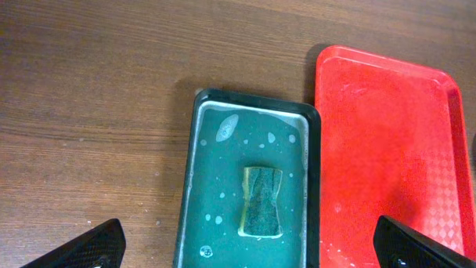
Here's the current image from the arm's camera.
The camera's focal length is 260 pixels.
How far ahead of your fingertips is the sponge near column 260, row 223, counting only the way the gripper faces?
Along where the gripper points, the separation between its tips and the sponge near column 260, row 223 is 194 millimetres.
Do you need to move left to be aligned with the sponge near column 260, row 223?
no
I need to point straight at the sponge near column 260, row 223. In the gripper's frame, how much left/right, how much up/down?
In the tool frame, pointing the fingers straight at the sponge near column 260, row 223 calls for a shift of 12 millimetres right and 183 millimetres down.
